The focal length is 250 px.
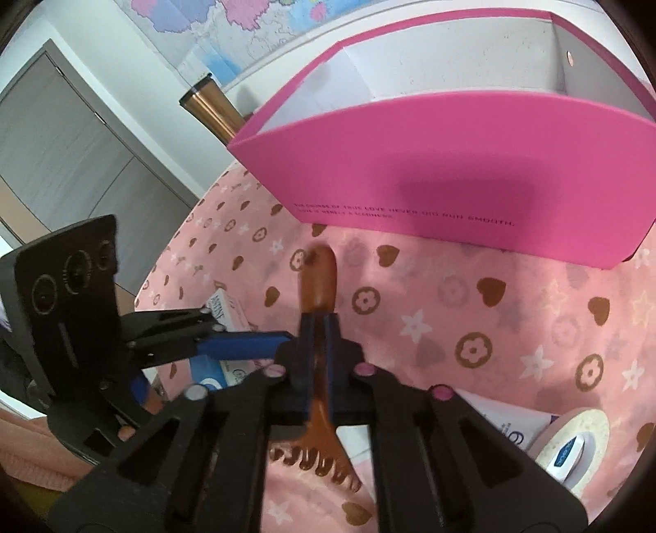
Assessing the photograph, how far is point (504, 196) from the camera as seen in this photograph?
0.312 ft

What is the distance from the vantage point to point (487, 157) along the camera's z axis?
83 mm

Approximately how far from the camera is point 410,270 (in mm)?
160

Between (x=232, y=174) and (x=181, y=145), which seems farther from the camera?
(x=181, y=145)

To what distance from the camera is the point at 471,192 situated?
0.350 ft

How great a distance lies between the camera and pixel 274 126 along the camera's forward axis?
0.694 ft

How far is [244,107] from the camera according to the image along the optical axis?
0.541m

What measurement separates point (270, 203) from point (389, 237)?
0.573 ft

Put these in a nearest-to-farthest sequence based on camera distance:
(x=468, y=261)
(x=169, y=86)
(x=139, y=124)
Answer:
(x=468, y=261) < (x=169, y=86) < (x=139, y=124)

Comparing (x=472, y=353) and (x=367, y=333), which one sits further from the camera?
(x=367, y=333)

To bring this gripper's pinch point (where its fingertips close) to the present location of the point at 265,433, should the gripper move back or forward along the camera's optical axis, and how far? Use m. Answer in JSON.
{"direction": "back", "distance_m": 0.070}

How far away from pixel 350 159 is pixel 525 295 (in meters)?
0.129

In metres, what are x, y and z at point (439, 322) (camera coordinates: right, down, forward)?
(0.070, 0.038, 0.131)

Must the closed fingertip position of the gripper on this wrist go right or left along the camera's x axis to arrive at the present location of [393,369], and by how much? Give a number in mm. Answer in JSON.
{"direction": "right", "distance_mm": 42}

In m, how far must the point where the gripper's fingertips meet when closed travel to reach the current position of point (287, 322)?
0.068

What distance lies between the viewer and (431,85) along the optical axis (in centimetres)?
24.9

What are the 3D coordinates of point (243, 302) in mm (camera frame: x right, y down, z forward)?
(-70, 43, 230)

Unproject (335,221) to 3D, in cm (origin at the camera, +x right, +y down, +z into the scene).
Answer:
(1.5, -3.1, 21.5)

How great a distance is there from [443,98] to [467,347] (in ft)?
0.398

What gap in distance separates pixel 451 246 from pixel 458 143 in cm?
8.3

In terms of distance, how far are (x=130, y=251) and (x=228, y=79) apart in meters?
1.133

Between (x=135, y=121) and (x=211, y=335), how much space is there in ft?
4.829

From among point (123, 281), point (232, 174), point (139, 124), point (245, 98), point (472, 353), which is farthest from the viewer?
point (123, 281)

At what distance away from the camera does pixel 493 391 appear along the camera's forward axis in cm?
9.2

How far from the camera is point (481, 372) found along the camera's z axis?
101mm

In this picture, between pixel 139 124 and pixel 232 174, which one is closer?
pixel 232 174

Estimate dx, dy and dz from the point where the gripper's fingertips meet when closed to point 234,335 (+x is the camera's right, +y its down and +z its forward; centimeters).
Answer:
(-5.1, 1.0, 0.9)
